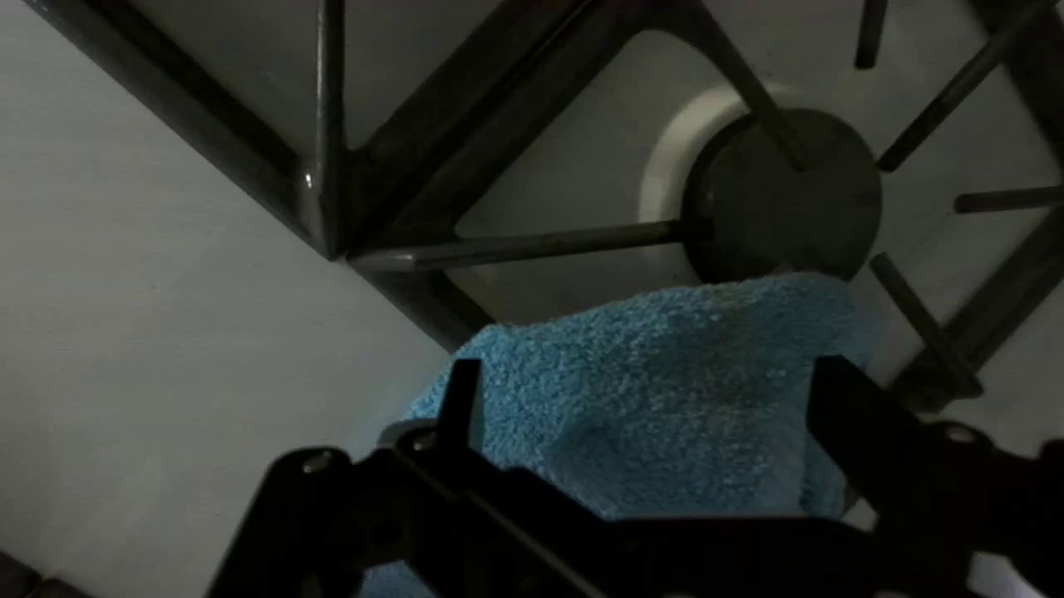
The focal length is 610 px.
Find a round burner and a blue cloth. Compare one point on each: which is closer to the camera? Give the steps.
Round burner: at (795, 218), depth ≈ 23.8 cm
Blue cloth: at (644, 393), depth ≈ 18.8 cm
Depths: 18.8 < 23.8
Closer to the camera: blue cloth
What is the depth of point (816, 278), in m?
0.208
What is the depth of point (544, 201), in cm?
23.2
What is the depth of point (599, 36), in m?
0.210
